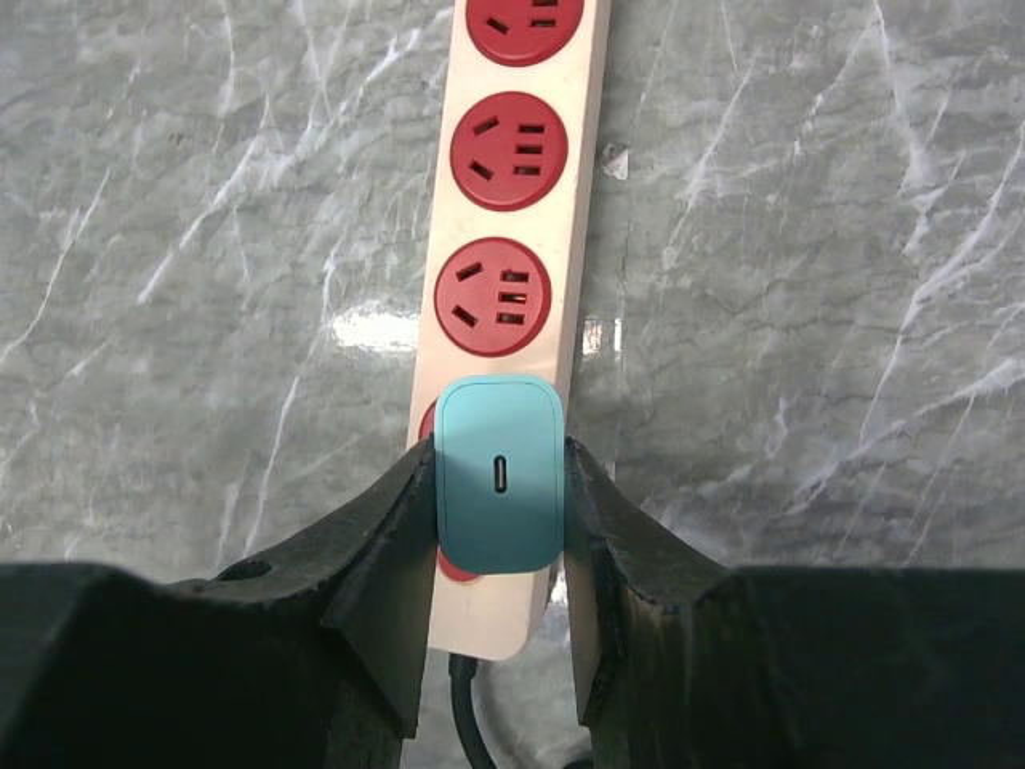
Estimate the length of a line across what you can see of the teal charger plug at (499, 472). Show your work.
True size ≈ 4.2 cm
Opposite edges: (499, 375), (499, 572)
Size in pixels = 572 - 375 = 197 px
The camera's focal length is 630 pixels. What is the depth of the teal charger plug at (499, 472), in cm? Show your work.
Depth = focal length × true size / size in pixels = 630 × 4.2 / 197 = 13.4 cm
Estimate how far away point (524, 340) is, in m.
0.190
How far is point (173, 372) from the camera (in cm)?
25.0
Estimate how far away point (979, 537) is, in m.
0.190
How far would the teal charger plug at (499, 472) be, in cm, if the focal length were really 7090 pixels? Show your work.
Depth = focal length × true size / size in pixels = 7090 × 4.2 / 197 = 151.2 cm
